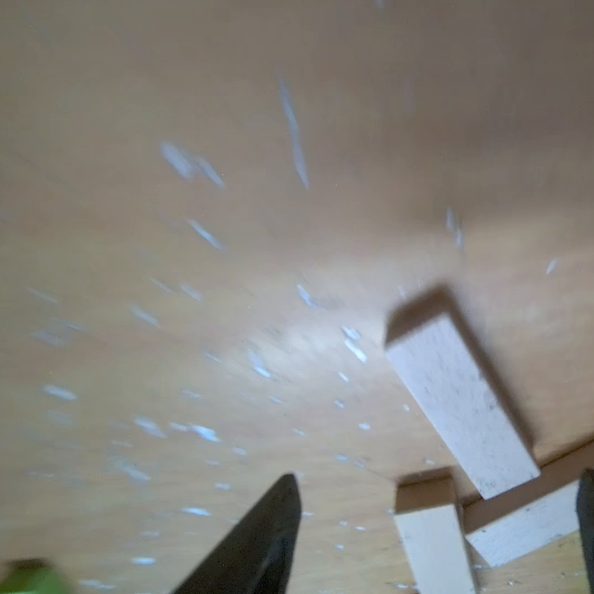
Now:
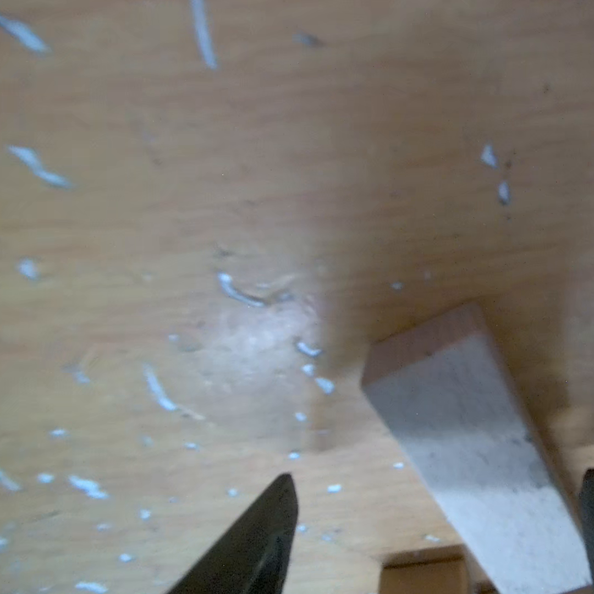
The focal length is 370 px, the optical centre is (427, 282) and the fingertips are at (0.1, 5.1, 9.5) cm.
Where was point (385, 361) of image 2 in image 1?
[397, 335]
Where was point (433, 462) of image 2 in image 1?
[426, 395]
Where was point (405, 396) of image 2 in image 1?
[408, 355]
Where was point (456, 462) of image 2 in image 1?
[440, 394]
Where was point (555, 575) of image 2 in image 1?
[510, 472]
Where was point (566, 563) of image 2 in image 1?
[515, 462]
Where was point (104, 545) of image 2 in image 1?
[211, 477]
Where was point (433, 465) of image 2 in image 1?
[427, 396]
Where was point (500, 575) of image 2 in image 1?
[475, 473]
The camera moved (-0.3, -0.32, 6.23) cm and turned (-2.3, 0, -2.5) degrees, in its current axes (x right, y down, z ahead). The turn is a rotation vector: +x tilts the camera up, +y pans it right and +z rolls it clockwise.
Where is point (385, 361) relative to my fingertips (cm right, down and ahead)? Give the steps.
In image 1: (397, 335)
Lens distortion: small
Without the rotation = (397, 335) rotated by (2.3, 0, 2.5) degrees = (395, 319)
Shift in y = 319 - 361 = -42 px
Pixels from centre = 319 - 282 = 37 px
Depth = (focal length * move down - pixels from centre * move ahead) / shift = (370 * (-0.32) - 37 * 6.23) / (-42) = (-118.4 - 230.51) / (-42) = -348.91 / (-42) = 8.3 cm
Right of the camera: about -0.9 cm
Down from the camera: about 1.6 cm
From the fingertips = (right, down, depth) - fingertips = (-0.9, 1.6, 8.3) - (0.1, 5.1, 9.5) = (-1.0, -3.5, -1.2) cm
Between the fingers? no
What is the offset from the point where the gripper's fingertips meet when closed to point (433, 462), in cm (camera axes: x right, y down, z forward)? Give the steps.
In image 1: (426, 395)
Lens distortion: small
Without the rotation = (426, 395) rotated by (2.3, 0, 2.5) degrees = (421, 379)
Shift in y = 379 - 462 = -83 px
Pixels from centre = 379 - 282 = 97 px
Depth = (focal length * move down - pixels from centre * move ahead) / shift = (370 * (-0.32) - 97 * 6.23) / (-83) = (-118.4 - 604.31) / (-83) = -722.71 / (-83) = 8.7 cm
Right of the camera: about 0.1 cm
Down from the camera: about 4.0 cm
From the fingertips = (right, down, depth) - fingertips = (0.1, 4.0, 8.7) - (0.1, 5.1, 9.5) = (0.0, -1.1, -0.8) cm
Between the fingers? maybe
